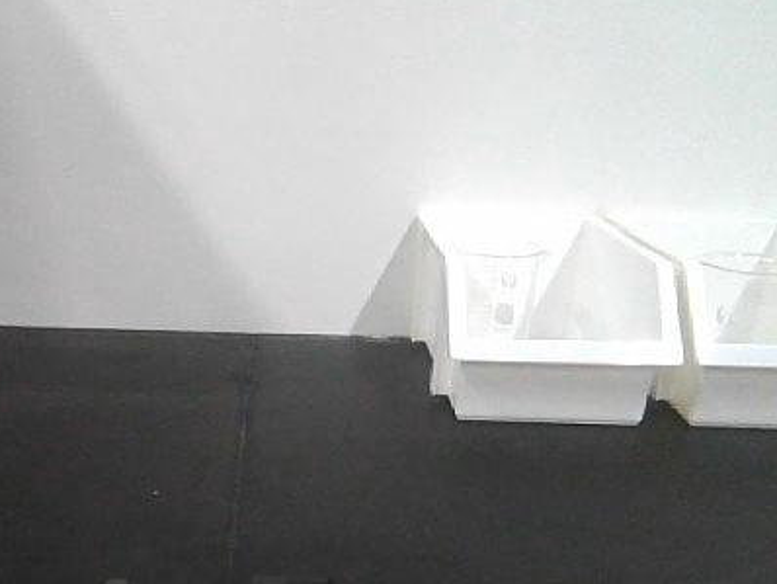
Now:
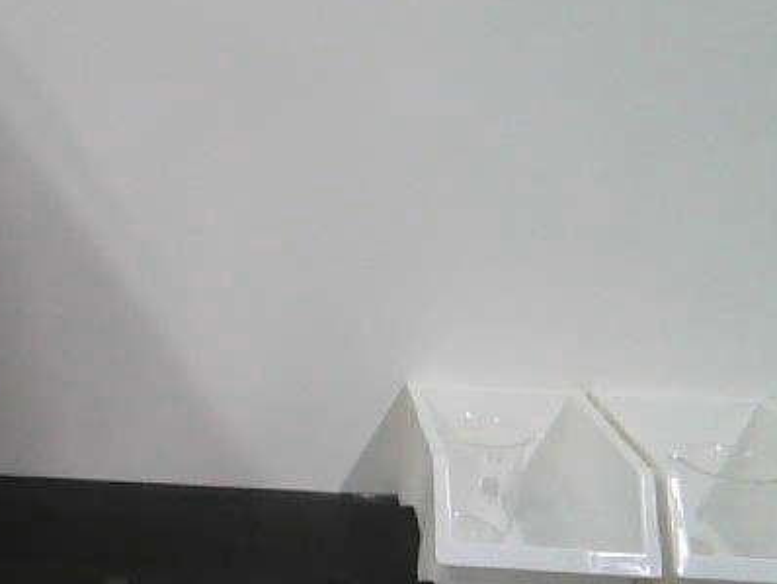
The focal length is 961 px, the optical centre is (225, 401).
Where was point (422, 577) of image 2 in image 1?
[436, 391]
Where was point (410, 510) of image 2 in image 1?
[422, 345]
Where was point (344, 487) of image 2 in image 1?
[354, 329]
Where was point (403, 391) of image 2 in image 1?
[413, 223]
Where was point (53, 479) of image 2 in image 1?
[58, 327]
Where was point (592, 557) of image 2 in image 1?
[611, 347]
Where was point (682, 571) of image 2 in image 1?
[705, 359]
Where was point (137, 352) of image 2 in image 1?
[140, 190]
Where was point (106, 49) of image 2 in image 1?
out of view
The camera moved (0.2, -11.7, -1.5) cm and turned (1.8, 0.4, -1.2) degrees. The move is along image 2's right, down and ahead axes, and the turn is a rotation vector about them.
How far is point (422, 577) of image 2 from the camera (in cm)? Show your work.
Match in image 1: (436, 391)
Lens distortion: small
With the camera's turn undone = (436, 391) rotated by (-1.8, -0.4, 1.2) degrees = (429, 426)
Disparity in y = 426 − 577 = -151 px
Pixels from centre = 426 − 401 = 25 px
Depth = (focal length × move down − pixels from centre × move ahead) ÷ disparity = (961 × (-11.7) − 25 × (-1.5)) ÷ (-151) = (-11243.7 − (-37.5)) ÷ (-151) = -11206.2 ÷ (-151) = 74.2 cm
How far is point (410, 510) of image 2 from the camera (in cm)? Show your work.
Match in image 1: (422, 345)
Lens distortion: small
With the camera's turn undone = (422, 345) rotated by (-1.8, -0.4, 1.2) degrees = (416, 379)
Disparity in y = 379 − 510 = -131 px
Pixels from centre = 379 − 401 = -22 px
Depth = (focal length × move down − pixels from centre × move ahead) ÷ disparity = (961 × (-11.7) − (-22) × (-1.5)) ÷ (-131) = (-11243.7 − 33) ÷ (-131) = -11276.7 ÷ (-131) = 86.1 cm
